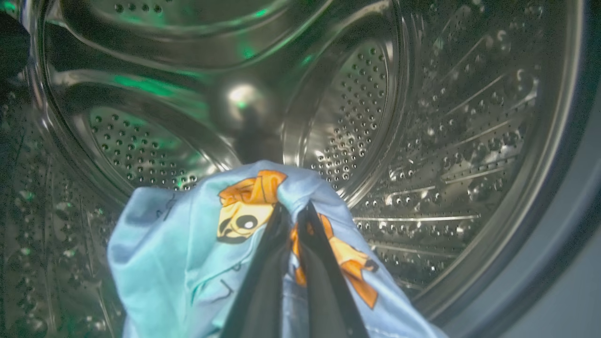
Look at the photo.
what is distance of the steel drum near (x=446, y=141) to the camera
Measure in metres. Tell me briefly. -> Measured from the camera, the steel drum near (x=446, y=141) is 0.298 metres away.
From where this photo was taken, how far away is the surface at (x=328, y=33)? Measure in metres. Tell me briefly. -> From the lens, the surface at (x=328, y=33) is about 0.323 metres away.
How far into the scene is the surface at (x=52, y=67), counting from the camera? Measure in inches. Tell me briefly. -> Relative to the camera, the surface at (x=52, y=67) sits at a depth of 10.5 inches.
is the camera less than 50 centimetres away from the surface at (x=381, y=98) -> Yes.
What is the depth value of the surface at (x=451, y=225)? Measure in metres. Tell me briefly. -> The range from the camera to the surface at (x=451, y=225) is 0.267 metres.
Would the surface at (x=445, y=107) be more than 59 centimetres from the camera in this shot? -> No.
